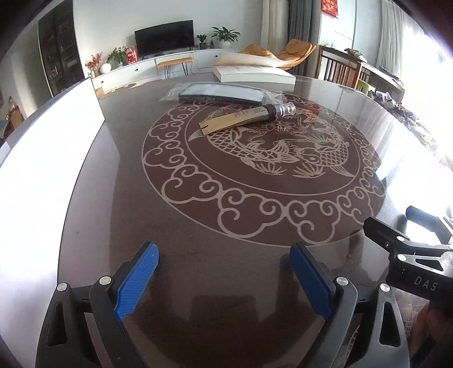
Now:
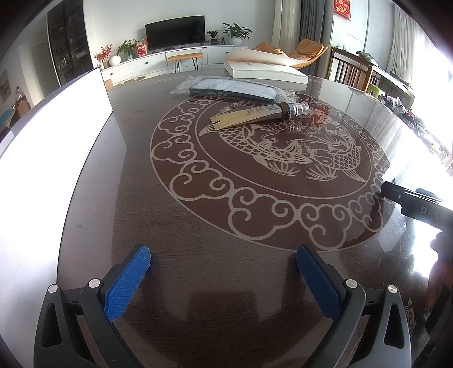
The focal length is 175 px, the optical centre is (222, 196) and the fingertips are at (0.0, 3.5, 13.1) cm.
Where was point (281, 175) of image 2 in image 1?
[268, 175]
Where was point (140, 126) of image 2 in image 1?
[132, 134]
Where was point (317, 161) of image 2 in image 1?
[304, 159]
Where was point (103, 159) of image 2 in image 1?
[97, 168]
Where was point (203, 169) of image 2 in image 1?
[193, 173]
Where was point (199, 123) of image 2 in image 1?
[188, 129]
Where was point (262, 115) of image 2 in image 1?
[248, 118]
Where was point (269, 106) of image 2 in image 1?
[255, 108]
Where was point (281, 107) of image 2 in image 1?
[267, 109]
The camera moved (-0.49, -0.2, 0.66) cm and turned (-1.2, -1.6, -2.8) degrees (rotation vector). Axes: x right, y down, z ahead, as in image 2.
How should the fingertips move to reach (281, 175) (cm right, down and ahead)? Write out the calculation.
Same point in image 1: (268, 175)
Lens distortion: small
With the camera's turn undone = (268, 175) rotated by (1.2, 1.6, 2.8) degrees = (274, 174)
Disparity in x = 274 − 281 = -7 px, too small to triangulate
Estimated depth ≈ 15.8 cm
Right of the camera ≈ 5.5 cm
Down from the camera ≈ -2.0 cm
From the fingertips = (right, down, depth) − fingertips = (5.5, -2.0, 15.8) − (0.0, 3.5, 13.1) = (5.5, -5.5, 2.7) cm
Would the fingertips close on that exact spot? no
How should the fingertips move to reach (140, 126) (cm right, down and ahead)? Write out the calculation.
Same point in image 1: (132, 134)
Lens distortion: too large to triangulate
Estimated depth ≈ 21.7 cm
Right of the camera ≈ -11.7 cm
Down from the camera ≈ -10.1 cm
From the fingertips = (right, down, depth) − fingertips = (-11.7, -10.1, 21.7) − (0.0, 3.5, 13.1) = (-11.7, -13.6, 8.6) cm
Would the fingertips close on that exact spot? no
